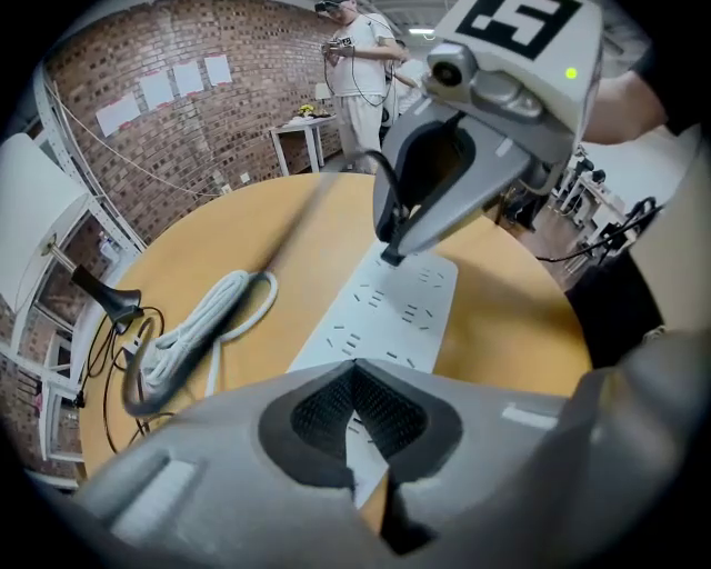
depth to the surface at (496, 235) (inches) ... 8.6
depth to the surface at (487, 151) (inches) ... 2.5
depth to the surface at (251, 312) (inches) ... 6.5
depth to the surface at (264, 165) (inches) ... 60.9
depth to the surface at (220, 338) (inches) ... 5.5
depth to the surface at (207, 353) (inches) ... 5.4
